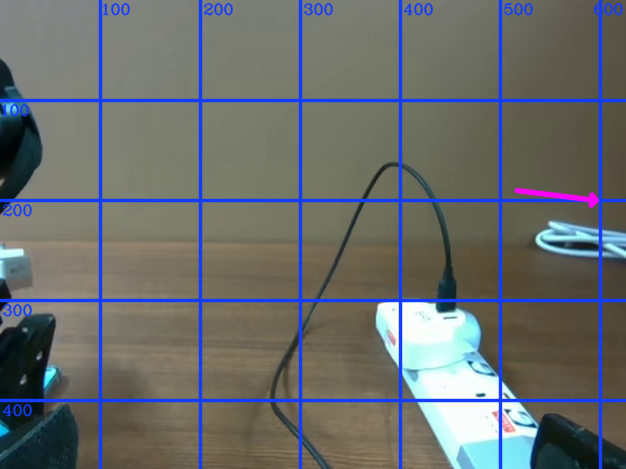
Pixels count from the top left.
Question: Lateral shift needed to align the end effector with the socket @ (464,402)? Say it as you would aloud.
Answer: right: eleven centimetres

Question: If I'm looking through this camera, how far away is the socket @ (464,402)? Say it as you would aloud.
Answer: thirty-three centimetres

